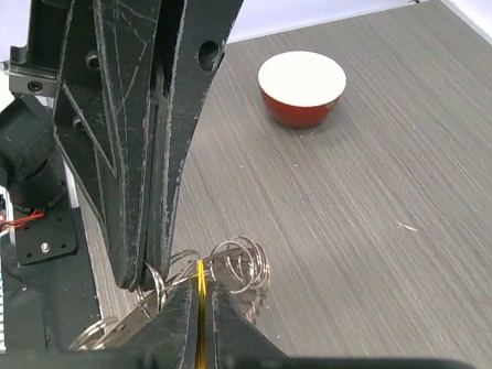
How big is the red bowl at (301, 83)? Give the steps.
Physical span ~ 10.8 cm
Edge pixels: (260, 89), (344, 89)
Span in pixels = 344 - 260 = 84 px
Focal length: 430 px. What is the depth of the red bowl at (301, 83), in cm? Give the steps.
Distance = focal length * physical span / span in pixels = 430 * 10.8 / 84 = 55.3 cm
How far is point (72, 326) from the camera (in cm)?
45.7
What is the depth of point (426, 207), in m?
0.529
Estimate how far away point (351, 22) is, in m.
0.746
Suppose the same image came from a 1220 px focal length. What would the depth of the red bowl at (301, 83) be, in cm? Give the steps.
Distance = focal length * physical span / span in pixels = 1220 * 10.8 / 84 = 156.9 cm
